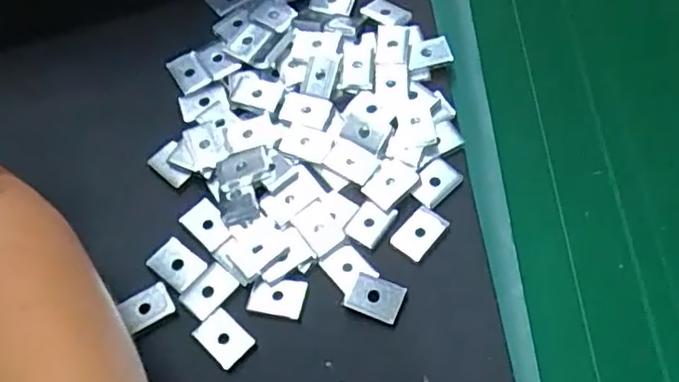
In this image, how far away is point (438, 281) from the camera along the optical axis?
329 millimetres

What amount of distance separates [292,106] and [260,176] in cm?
5.2

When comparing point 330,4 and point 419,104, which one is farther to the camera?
point 330,4

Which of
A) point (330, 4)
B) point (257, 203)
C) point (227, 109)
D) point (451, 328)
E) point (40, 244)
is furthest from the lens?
point (330, 4)

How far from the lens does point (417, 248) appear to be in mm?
333

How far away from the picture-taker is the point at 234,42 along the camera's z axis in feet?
1.363

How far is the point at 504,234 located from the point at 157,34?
0.262 meters

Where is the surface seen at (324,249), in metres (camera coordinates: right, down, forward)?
(-0.007, 0.031, 0.336)

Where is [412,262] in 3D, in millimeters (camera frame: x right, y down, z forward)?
(39, 38, 333)

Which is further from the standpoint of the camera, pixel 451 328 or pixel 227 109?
pixel 227 109

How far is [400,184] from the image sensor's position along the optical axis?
1.139ft

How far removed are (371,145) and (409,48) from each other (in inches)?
2.91

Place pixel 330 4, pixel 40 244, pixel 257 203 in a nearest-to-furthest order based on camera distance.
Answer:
pixel 40 244 < pixel 257 203 < pixel 330 4

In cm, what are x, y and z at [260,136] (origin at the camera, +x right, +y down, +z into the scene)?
(-4.4, -3.0, 36.8)

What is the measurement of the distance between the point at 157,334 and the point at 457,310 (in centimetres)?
15.4

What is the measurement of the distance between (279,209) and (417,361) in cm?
11.1

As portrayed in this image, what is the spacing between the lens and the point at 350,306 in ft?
1.049

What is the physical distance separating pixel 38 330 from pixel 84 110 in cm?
19.5

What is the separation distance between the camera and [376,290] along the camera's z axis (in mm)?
317

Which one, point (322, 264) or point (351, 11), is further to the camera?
point (351, 11)

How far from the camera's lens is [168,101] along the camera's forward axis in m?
0.405

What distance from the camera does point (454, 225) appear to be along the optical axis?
0.337 m

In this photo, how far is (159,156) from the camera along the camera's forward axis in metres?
0.381
